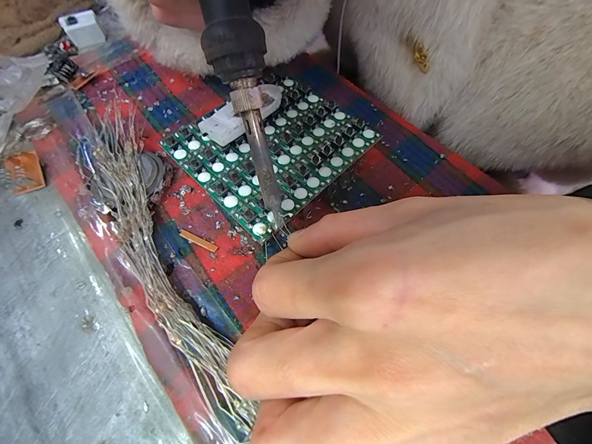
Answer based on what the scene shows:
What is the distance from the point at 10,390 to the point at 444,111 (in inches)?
10.23

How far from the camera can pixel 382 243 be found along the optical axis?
0.068m

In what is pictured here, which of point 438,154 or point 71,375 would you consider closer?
point 71,375

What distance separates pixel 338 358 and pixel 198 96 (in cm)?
19.9

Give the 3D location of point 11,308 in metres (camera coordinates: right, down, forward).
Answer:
(-0.138, 0.042, 0.136)

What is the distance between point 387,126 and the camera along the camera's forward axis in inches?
7.22

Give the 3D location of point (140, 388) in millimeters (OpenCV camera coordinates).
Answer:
(-67, 71, 120)

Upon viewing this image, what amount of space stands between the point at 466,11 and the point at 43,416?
0.250 metres

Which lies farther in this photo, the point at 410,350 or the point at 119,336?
the point at 119,336

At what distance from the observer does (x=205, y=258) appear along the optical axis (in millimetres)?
144

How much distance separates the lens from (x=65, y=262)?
147 mm

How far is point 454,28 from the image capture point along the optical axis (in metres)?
0.130

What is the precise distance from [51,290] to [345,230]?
14.8 centimetres

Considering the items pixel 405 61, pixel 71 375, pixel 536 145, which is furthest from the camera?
pixel 405 61

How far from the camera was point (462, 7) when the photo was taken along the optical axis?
0.124m

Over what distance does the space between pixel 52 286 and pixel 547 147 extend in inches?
10.33

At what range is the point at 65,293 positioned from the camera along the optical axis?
0.139 metres

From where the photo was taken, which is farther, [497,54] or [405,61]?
[405,61]

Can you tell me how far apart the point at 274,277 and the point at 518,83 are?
0.150 m

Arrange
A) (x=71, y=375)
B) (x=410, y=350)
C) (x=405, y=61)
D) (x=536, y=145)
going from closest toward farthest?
1. (x=410, y=350)
2. (x=71, y=375)
3. (x=536, y=145)
4. (x=405, y=61)

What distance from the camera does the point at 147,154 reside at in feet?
0.535

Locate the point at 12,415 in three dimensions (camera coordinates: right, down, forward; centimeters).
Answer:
(-11.7, 8.0, 11.6)

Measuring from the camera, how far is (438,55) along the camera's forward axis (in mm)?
145
